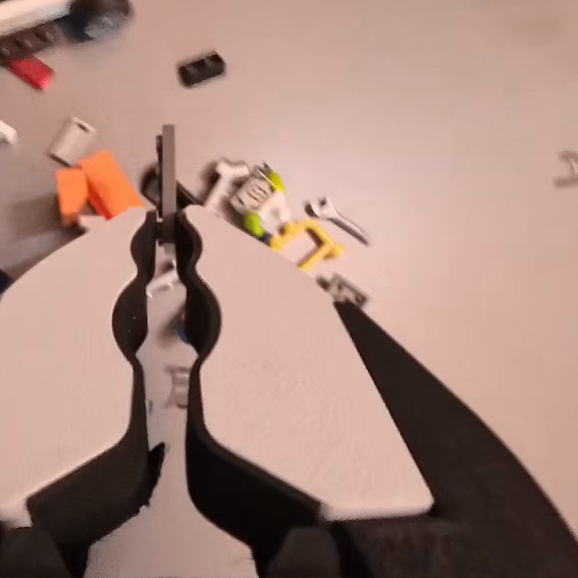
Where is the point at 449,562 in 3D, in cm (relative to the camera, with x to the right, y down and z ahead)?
(1.5, 2.9, 6.6)

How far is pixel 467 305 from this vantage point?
0.241 meters

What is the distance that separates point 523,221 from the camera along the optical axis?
0.832 feet

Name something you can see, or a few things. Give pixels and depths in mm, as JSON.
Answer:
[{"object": "thin dark plate", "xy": [166, 184], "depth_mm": 138}]

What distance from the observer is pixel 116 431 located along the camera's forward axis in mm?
70

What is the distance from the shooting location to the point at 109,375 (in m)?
0.078

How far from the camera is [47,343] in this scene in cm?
8.1

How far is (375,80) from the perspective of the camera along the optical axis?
0.226 metres

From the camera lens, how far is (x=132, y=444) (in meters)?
0.070

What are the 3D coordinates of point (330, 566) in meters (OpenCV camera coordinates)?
(0.003, 0.029, 0.062)

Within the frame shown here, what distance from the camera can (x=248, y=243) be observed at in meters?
0.112
